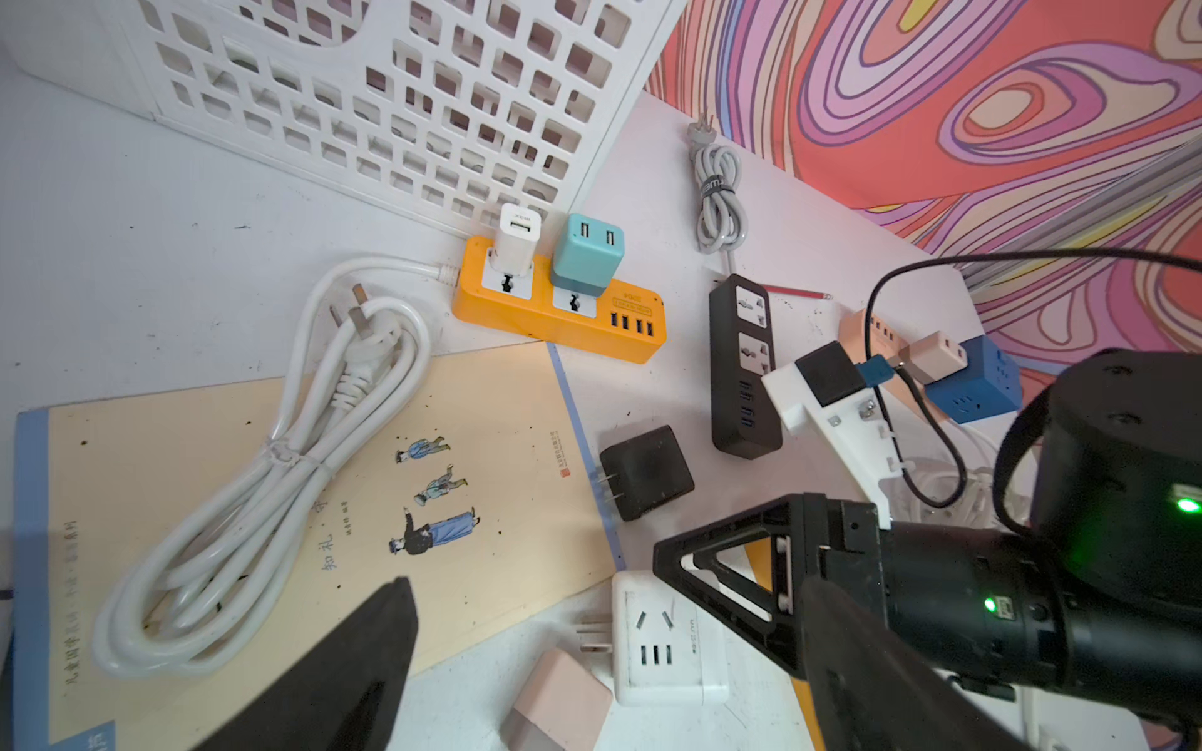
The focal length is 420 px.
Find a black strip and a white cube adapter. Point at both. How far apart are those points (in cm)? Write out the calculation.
Black strip: pixel (742, 365), depth ~ 36.0 cm
White cube adapter: pixel (670, 641), depth ~ 22.3 cm
Gap in the image plane ~ 16.2 cm
Depth gap = 36.0 - 22.3 = 13.7 cm
Distance = sqrt(gap in the image plane**2 + depth gap**2) = sqrt(16.2**2 + 13.7**2) = 21.2 cm
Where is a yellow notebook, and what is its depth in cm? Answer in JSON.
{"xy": [188, 446], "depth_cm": 20.7}
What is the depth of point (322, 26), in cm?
22.2
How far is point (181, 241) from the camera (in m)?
0.241
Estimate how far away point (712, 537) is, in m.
0.213
